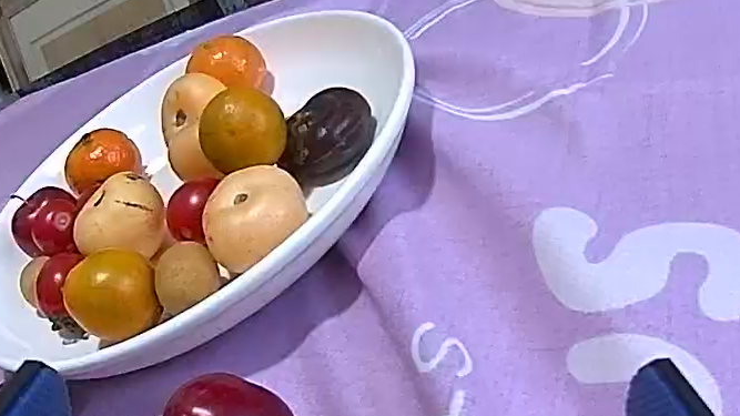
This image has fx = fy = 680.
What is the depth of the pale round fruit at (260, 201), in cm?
25.6
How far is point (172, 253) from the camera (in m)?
0.255
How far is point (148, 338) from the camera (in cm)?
21.7
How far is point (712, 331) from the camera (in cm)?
16.7
